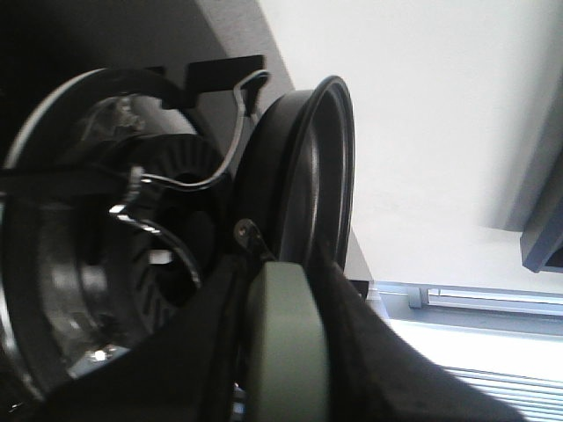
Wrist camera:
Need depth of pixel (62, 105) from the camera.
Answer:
17.8 cm.
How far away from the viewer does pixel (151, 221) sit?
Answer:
18.7 cm.
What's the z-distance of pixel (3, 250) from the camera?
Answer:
15.2 cm.
